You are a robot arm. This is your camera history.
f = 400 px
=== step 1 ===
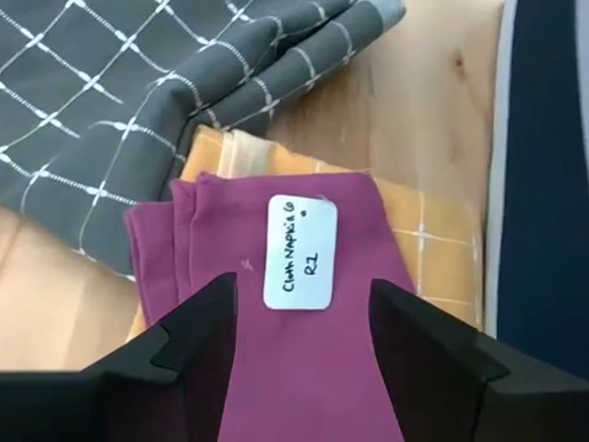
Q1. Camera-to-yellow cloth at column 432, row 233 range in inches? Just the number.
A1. 9.2

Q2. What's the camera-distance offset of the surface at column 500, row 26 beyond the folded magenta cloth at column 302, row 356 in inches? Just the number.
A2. 5.8

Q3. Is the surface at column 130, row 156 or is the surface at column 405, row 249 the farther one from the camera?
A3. surface at column 405, row 249

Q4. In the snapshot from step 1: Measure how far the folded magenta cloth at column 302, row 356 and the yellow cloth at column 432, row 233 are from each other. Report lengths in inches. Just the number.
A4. 4.2

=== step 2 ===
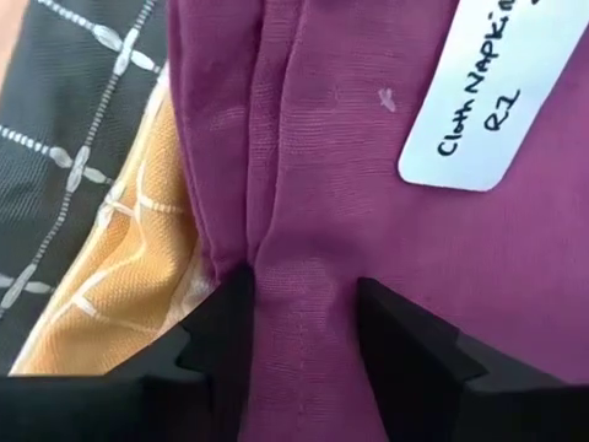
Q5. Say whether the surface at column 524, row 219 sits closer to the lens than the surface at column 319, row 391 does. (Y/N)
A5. N.

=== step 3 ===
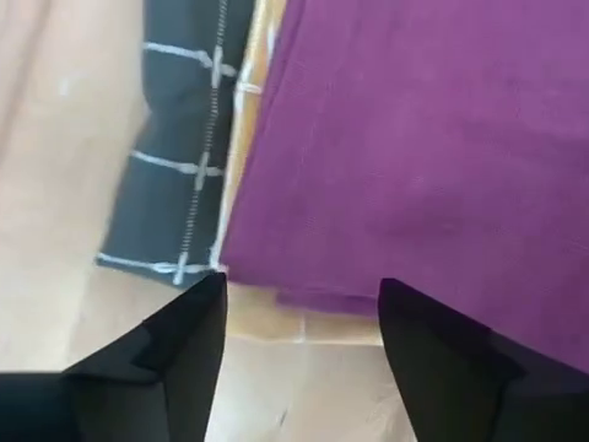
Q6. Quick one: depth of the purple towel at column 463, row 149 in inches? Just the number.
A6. 5.7

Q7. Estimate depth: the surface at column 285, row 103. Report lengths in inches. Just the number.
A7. 5.2

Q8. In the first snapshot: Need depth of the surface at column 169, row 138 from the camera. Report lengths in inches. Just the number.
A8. 7.2

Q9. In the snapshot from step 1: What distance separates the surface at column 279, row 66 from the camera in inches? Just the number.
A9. 8.4

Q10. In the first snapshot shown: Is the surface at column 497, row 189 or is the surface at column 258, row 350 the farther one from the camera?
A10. surface at column 497, row 189

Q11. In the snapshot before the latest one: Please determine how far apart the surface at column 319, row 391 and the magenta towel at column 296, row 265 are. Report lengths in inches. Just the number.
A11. 1.3

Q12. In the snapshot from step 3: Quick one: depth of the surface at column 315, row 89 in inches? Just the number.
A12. 5.3

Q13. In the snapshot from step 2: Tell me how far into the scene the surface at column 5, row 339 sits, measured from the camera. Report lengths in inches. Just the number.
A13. 4.2

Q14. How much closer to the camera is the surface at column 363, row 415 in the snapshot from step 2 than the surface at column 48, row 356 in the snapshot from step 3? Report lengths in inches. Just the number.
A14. 1.1

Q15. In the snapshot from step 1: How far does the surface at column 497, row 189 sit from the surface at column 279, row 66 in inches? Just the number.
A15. 6.2

